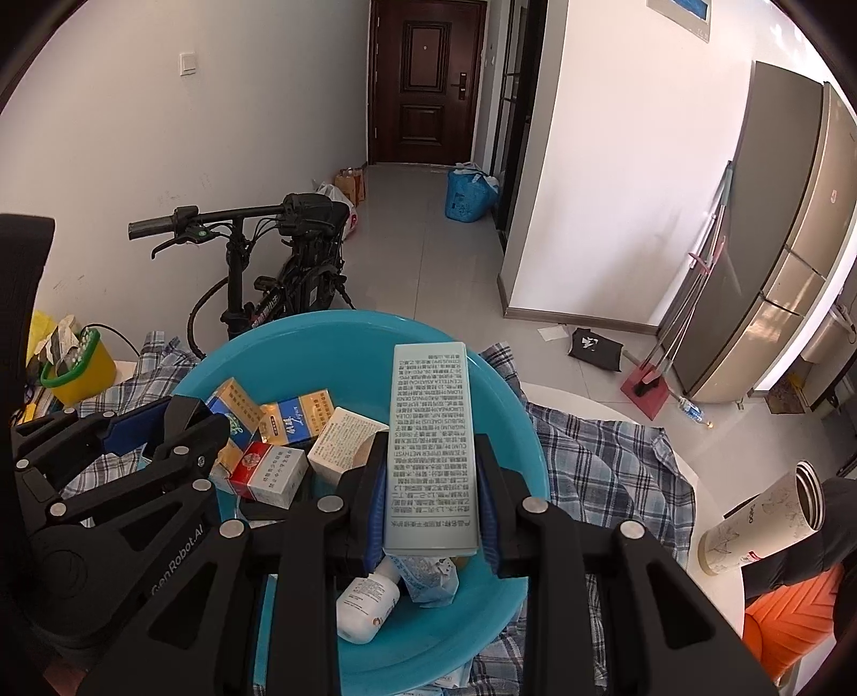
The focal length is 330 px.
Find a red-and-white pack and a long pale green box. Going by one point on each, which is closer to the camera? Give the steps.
Red-and-white pack: pixel (268, 474), depth ≈ 25.1 cm
Long pale green box: pixel (431, 455), depth ≈ 10.3 cm
Compare the depths: 10.3 < 25.1
Closer to the camera: long pale green box
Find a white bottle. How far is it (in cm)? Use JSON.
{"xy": [367, 605], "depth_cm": 18.6}
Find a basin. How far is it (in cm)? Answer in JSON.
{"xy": [300, 330], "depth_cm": 32.4}
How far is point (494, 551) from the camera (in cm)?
6.8
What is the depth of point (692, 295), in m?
1.196
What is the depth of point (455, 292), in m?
1.769
